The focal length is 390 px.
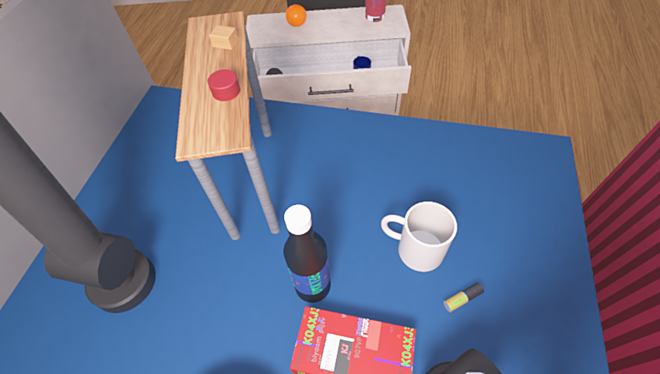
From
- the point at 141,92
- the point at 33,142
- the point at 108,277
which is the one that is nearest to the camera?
the point at 108,277

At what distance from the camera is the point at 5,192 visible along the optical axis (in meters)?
0.418

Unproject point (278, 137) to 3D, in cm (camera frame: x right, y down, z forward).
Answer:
(-11.1, -10.6, 83.8)

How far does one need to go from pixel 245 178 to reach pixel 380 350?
0.413 meters

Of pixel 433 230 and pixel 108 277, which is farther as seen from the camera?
pixel 433 230

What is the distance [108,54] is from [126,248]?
44.7 centimetres

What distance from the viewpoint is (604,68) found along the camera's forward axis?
2.231 metres

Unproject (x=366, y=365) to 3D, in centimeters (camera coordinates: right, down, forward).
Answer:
(5.1, 24.8, 54.3)

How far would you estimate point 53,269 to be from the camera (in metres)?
0.550

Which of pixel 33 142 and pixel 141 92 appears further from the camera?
pixel 141 92

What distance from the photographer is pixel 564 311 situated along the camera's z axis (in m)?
0.611

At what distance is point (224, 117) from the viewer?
508 millimetres

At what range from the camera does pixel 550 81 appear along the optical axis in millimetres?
2189

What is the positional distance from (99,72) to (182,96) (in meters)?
0.376

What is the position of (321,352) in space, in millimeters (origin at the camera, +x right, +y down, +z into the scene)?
(-12, 235, 555)

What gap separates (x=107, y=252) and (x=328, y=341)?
0.337 meters

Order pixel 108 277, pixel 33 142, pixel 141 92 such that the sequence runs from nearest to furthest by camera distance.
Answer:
pixel 108 277
pixel 33 142
pixel 141 92

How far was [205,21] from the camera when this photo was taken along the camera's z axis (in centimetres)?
62.9

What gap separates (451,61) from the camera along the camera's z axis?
7.599 feet

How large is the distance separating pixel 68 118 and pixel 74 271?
33.4 centimetres

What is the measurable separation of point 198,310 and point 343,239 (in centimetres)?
26.8

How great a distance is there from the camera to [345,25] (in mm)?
1443

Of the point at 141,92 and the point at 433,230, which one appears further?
the point at 141,92
